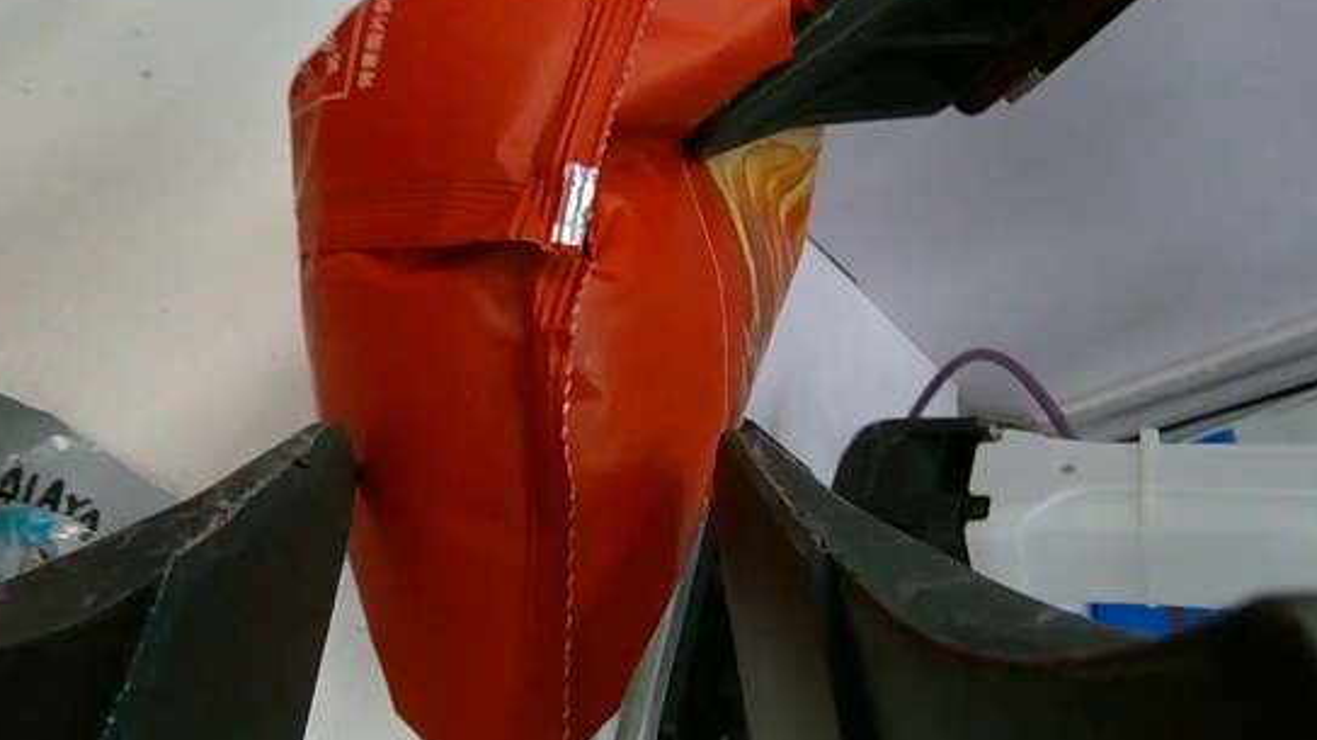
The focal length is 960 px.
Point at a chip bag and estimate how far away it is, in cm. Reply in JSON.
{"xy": [542, 294], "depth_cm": 13.8}
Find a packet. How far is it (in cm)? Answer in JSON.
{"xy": [30, 488], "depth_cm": 30.4}
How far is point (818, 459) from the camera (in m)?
0.608
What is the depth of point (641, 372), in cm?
15.2
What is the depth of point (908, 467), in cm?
42.0
